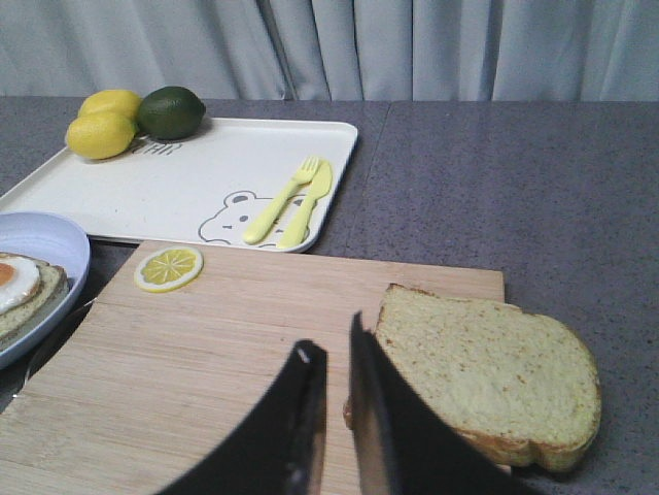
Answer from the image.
If you measured from the camera, would pixel <223, 116> or pixel <144, 290> be closer?

pixel <144, 290>

If you measured from the camera, would pixel <70, 176> or pixel <141, 292> be closer?

pixel <141, 292>

If you measured from the camera, would pixel <623, 28> or pixel <636, 193> be closer?

pixel <636, 193>

I'd like to know the distance between pixel <623, 28> and pixel <141, 292>.

24.0 in

How far is pixel <68, 457> from me, looking through this camera?

12.5 in

